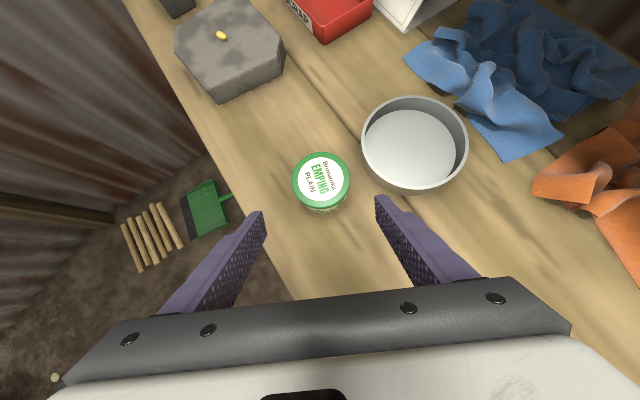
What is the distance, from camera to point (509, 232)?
290 mm

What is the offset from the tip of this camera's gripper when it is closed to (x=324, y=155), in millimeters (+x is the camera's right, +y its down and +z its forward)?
(6, -67, 76)

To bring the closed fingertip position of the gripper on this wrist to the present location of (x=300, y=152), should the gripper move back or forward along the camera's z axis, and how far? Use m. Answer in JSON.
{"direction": "forward", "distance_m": 0.135}

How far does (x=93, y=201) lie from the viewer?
44.16 inches

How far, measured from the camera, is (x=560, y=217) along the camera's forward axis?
289 mm

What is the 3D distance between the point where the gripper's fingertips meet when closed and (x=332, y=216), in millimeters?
109

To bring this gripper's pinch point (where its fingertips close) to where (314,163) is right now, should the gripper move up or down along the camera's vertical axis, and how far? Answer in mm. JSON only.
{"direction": "up", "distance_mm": 57}

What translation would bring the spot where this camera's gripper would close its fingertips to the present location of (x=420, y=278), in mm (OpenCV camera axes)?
(49, 24, -95)

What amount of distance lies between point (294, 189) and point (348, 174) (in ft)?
0.215

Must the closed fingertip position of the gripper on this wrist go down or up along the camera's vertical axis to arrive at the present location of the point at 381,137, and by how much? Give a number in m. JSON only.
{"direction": "up", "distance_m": 0.102}

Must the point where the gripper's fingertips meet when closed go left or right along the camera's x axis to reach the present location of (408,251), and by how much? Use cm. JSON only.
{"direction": "right", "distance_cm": 4.8}

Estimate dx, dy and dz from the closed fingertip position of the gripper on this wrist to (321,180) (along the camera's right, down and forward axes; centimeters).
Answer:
(0.2, -3.7, 6.8)

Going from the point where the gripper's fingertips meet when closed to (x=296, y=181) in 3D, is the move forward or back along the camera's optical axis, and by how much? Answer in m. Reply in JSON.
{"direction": "forward", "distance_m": 0.071}

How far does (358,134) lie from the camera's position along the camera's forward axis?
0.342 meters

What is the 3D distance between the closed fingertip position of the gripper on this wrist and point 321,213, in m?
0.108

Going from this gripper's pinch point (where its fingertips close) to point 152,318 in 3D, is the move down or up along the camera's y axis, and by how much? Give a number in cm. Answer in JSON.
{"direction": "down", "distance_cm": 2.5}

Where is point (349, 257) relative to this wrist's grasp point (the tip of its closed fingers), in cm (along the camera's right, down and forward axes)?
(3.8, 6.0, 9.3)

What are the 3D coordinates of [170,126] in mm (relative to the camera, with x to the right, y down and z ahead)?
(-646, -317, 1017)

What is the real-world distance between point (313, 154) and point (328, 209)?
0.228 ft

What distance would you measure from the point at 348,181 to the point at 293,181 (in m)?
0.065
